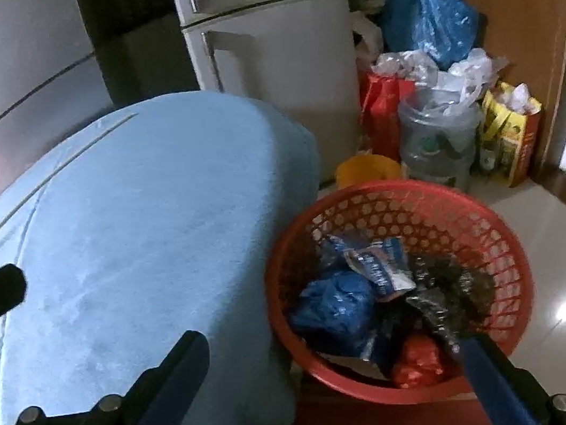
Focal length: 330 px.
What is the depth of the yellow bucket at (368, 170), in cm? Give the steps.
Physical span: about 19.3 cm
Edge pixels: (335, 173), (398, 163)
Span in the image = sqrt((398 - 335)^2 + (173 - 163)^2) = 64 px
Depth = focal length * physical span / span in the image = 330 * 19.3 / 64 = 99.5 cm
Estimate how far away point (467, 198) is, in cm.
33.5
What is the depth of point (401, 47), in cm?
114.5
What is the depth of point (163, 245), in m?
0.270
